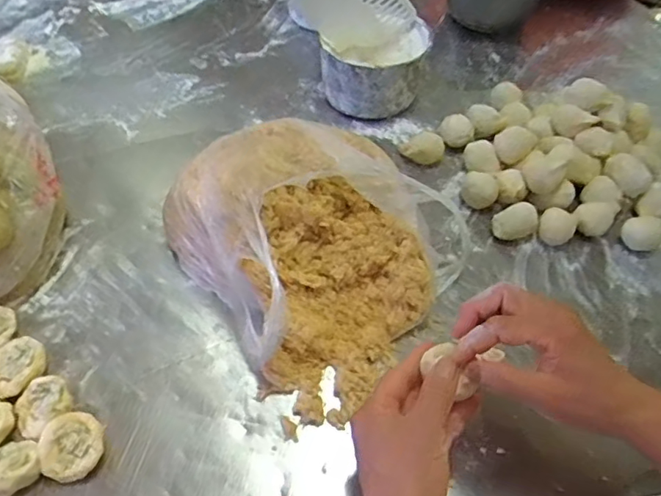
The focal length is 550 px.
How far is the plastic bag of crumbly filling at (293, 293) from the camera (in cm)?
54.9
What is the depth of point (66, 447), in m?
0.44
